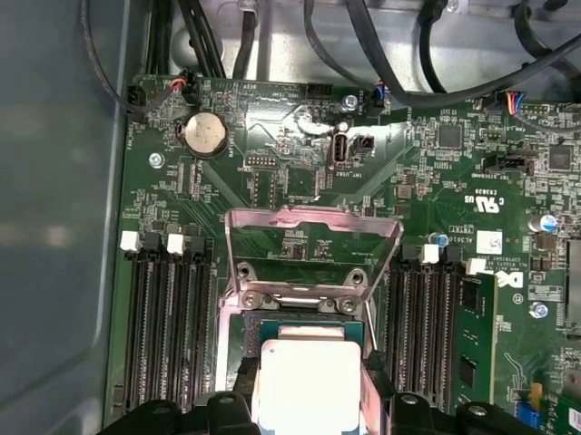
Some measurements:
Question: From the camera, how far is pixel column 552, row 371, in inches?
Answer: Looks like 7.0 in.

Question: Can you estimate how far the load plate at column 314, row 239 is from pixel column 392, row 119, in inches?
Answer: About 2.9 in.

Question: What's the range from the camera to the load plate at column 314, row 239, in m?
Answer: Close to 0.179 m.

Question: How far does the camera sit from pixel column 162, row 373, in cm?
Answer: 17.2 cm or so.

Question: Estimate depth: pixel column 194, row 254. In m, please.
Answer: Around 0.164 m.

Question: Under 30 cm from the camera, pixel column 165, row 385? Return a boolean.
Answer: True

